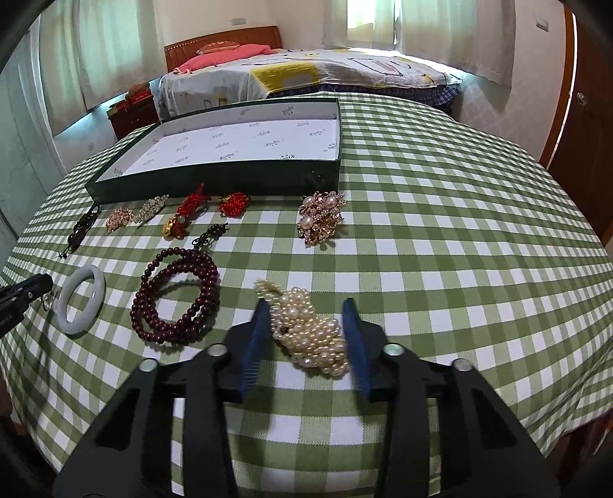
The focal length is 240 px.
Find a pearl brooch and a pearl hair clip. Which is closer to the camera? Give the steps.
Pearl brooch: at (313, 341), depth ≈ 10.8 cm
Pearl hair clip: at (320, 210), depth ≈ 16.6 cm
Depths: 10.8 < 16.6
Closer to the camera: pearl brooch
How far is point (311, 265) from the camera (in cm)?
15.2
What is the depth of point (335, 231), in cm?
17.0
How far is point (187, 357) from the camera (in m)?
0.112
